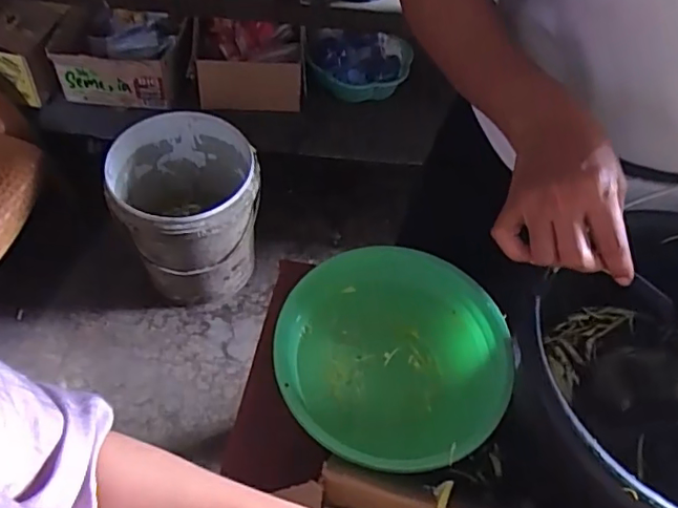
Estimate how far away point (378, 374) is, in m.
0.56
